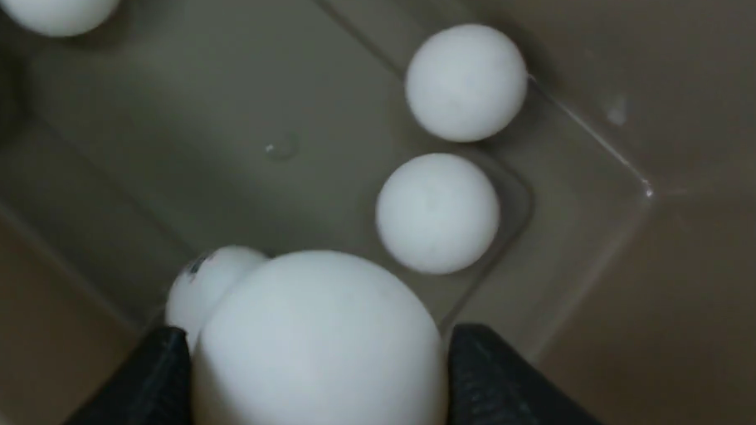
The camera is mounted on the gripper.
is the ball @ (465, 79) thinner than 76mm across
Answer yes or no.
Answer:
yes
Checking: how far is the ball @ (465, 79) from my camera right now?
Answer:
about 23.9cm
